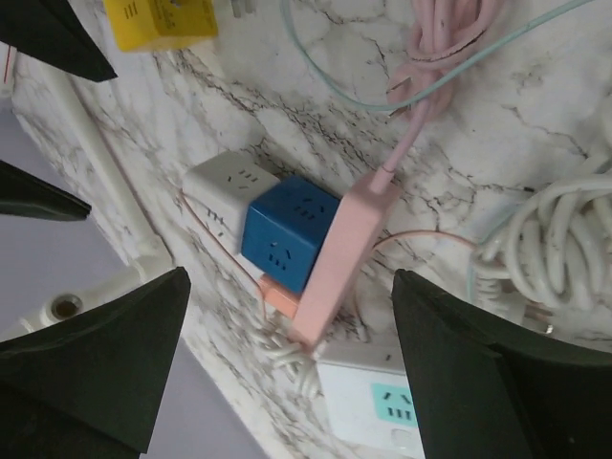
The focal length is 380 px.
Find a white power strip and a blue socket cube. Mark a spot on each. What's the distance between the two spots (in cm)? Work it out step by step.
White power strip: at (364, 382), depth: about 26.5 cm
Blue socket cube: at (290, 219), depth: about 26.7 cm
Offset in the image plane: about 12.7 cm
Depth offset = 26.7 - 26.5 = 0.2 cm
Total distance = sqrt(offset in the image plane^2 + depth offset^2) = sqrt(12.7^2 + 0.2^2) = 12.7 cm
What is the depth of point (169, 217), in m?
0.471
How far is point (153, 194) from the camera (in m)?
0.473
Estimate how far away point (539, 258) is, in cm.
18.5
